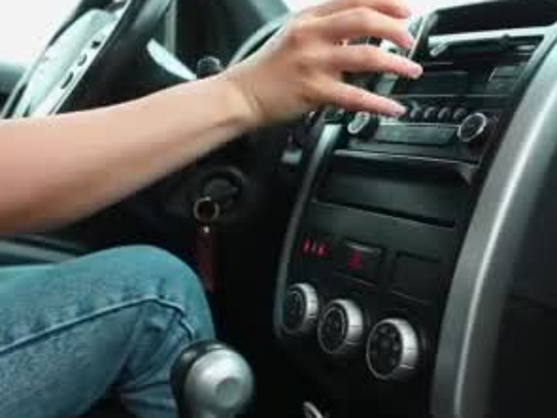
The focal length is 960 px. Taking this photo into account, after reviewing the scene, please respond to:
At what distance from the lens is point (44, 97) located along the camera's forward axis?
1.22 m

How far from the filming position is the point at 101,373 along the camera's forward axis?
0.80 meters

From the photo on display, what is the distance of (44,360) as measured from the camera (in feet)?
2.44

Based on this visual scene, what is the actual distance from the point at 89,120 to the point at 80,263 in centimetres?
17

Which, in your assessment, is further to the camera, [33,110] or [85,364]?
[33,110]

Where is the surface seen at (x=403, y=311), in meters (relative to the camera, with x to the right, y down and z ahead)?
(0.11, 0.09, 0.84)

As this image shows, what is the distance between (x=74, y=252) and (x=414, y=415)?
94 cm

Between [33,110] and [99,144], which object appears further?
[33,110]

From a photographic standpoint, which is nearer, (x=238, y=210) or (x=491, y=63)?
(x=491, y=63)

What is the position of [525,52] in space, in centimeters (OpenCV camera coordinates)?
(22, -14, 85)

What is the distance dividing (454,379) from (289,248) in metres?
0.30

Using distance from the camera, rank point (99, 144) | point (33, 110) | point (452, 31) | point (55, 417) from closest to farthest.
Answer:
point (99, 144)
point (55, 417)
point (452, 31)
point (33, 110)

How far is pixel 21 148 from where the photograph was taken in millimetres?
651

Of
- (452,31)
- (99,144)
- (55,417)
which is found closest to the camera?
(99,144)

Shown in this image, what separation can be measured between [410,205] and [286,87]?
0.21m

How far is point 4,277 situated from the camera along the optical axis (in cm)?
126

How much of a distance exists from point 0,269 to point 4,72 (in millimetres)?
561

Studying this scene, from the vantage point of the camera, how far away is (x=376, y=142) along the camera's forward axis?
3.15 ft

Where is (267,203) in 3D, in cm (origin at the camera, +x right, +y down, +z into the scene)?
(-1, -1, 112)

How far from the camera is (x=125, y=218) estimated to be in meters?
1.42

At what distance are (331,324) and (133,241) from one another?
61cm

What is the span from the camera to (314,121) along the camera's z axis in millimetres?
1080

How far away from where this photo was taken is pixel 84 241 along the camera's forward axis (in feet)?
5.28
